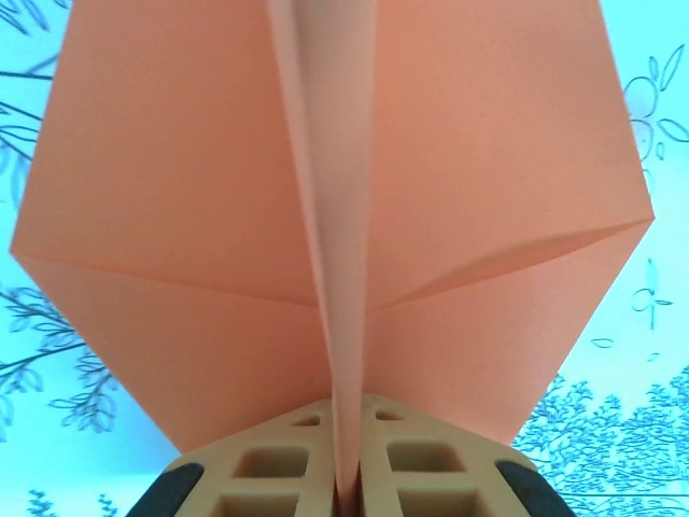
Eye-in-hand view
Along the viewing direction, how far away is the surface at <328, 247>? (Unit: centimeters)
Approximately 7.4 cm.
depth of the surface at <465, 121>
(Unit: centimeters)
Approximately 7.2 cm.
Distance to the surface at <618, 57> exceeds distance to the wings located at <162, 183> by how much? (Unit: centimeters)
Approximately 2.1 cm.
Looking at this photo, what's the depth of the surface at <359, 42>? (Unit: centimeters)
Approximately 6.7 cm.
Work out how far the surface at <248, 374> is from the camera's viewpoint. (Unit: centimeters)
Approximately 7.9 cm.
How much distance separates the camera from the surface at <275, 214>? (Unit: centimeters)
Approximately 7.2 cm.
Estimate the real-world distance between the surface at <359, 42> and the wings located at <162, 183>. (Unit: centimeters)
Approximately 4.0 cm.
